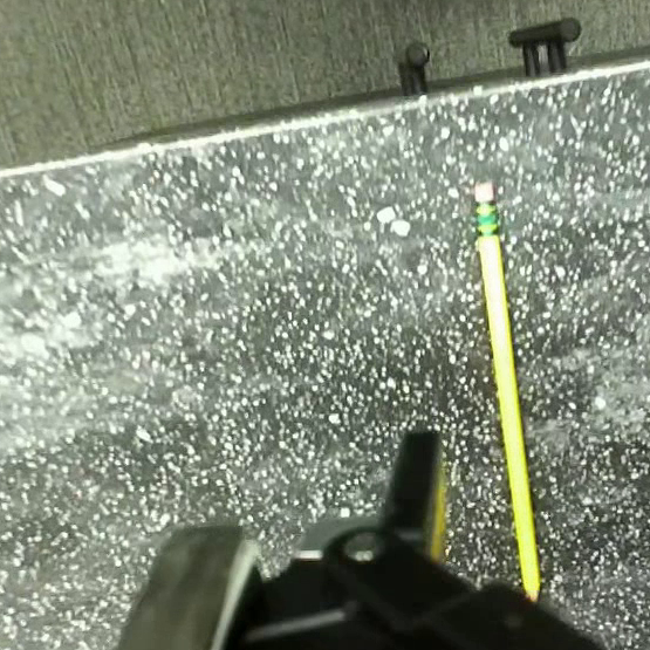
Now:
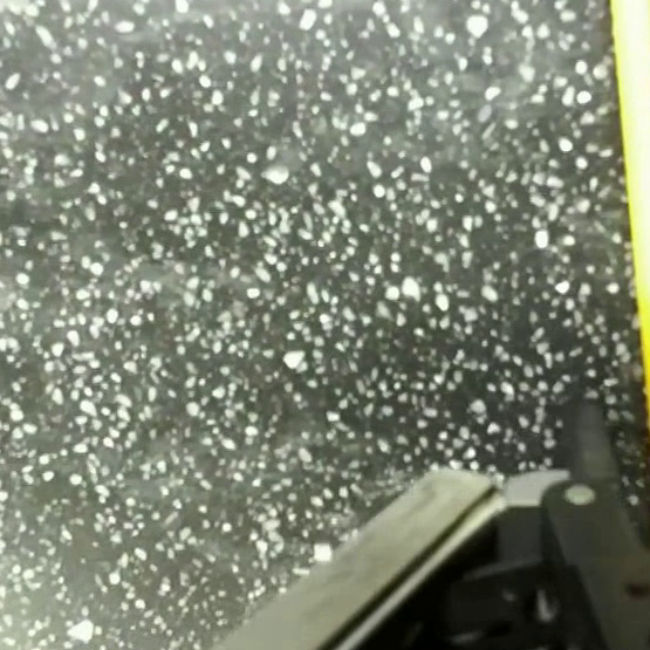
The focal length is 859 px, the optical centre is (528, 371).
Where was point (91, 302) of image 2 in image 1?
[233, 395]
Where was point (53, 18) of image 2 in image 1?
[224, 268]
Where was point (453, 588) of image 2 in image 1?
on the gripper
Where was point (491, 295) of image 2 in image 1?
[428, 384]
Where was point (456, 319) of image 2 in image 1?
[412, 396]
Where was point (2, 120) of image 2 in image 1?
[195, 313]
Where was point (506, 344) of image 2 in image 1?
[436, 407]
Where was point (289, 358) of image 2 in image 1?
[330, 418]
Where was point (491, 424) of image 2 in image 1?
hidden
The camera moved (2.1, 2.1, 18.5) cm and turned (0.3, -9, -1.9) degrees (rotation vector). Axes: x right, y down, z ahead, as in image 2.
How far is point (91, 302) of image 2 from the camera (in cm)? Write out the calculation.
In image 1: (233, 395)
Lens distortion: small
Corrected for the turn = (233, 395) rotated by (-0.3, 9, 1.9) degrees = (377, 391)
Parallax in x = 377 - 91 = 286 px
Pixels from centre = 377 - 528 = -151 px
Depth = (focal length × move right - pixels from centre × move ahead) / parallax = (859 × 2.1 - (-151) × 18.5) / 286 = (1803.9 - (-2793.5)) / 286 = 4597.4 / 286 = 16.1 cm
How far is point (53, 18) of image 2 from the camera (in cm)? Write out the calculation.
In image 1: (224, 268)
Lens distortion: small
Corrected for the turn = (224, 268) rotated by (-0.3, 9, 1.9) degrees = (372, 269)
Parallax in x = 372 - 53 = 319 px
Pixels from centre = 372 - 528 = -156 px
Depth = (focal length × move right - pixels from centre × move ahead) / parallax = (859 × 2.1 - (-156) × 18.5) / 319 = (1803.9 - (-2886)) / 319 = 4689.9 / 319 = 14.7 cm
